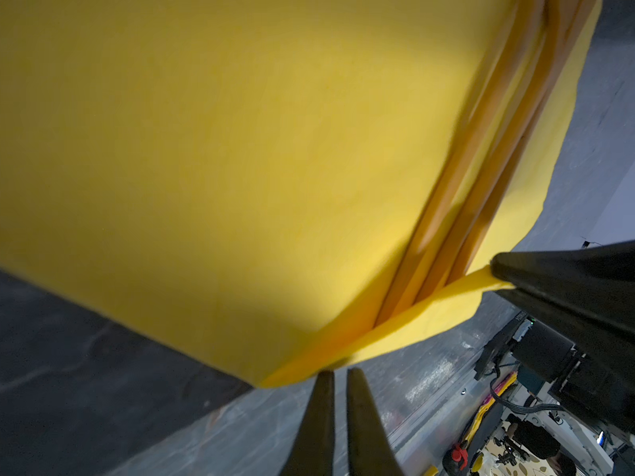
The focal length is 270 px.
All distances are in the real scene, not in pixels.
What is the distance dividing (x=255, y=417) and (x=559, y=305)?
0.115 m

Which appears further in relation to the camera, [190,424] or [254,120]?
[190,424]

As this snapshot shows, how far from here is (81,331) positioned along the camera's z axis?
0.056 metres

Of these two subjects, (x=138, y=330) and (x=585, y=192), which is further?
(x=585, y=192)

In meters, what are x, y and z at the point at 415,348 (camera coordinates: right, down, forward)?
(0.064, 0.067, 0.171)

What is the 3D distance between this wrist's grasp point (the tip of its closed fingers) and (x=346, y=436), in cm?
10.0

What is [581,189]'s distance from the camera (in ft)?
0.835

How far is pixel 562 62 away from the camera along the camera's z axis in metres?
0.097

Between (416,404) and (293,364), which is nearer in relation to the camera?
(293,364)

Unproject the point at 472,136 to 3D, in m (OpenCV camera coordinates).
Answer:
(0.053, -0.032, 0.087)

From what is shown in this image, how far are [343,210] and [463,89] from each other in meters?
0.049

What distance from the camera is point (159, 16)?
40mm

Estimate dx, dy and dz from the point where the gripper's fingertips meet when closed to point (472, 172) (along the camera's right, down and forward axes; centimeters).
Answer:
(5.7, -7.5, 1.0)

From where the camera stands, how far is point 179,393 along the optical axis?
7.7 cm

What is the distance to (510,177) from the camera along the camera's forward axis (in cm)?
11.8

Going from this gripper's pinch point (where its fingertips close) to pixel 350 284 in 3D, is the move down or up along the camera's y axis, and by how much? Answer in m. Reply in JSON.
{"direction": "up", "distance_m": 0.035}

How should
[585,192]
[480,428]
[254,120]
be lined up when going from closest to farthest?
[254,120], [585,192], [480,428]

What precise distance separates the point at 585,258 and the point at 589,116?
139 mm

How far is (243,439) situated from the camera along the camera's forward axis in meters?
0.105

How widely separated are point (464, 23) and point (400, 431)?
11.44 inches

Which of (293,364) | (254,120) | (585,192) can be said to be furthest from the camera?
(585,192)

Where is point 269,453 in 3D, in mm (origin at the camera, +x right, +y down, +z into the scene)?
(-21, 89, 122)

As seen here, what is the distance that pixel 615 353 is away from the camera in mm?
77

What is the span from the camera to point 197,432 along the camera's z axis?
88 millimetres

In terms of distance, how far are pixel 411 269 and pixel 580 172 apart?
0.760 feet

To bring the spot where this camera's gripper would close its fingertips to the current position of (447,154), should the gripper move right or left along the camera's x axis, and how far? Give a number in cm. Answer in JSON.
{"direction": "right", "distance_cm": 3.7}

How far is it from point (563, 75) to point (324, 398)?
156mm
